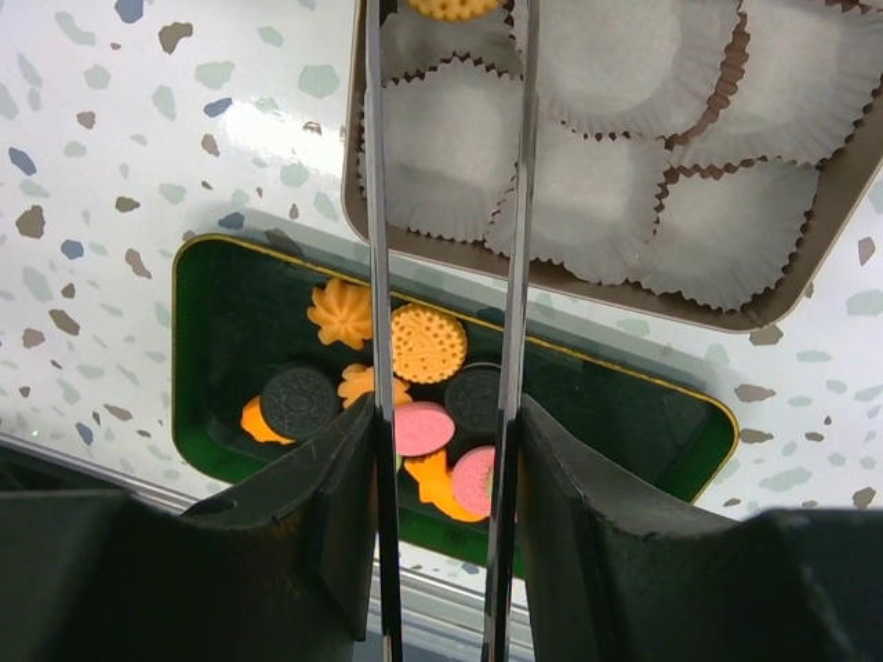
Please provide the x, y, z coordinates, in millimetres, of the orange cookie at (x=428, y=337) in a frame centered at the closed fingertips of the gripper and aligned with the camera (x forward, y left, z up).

141, 11, 19

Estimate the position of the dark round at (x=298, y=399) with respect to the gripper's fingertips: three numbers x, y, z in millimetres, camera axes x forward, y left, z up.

165, 88, -17

